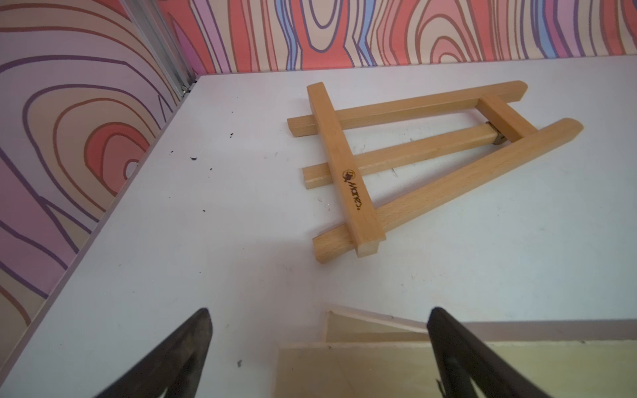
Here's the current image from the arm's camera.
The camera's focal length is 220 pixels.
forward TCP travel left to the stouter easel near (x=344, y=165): 119 mm.
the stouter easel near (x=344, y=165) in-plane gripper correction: Right 21 mm, up 24 mm.
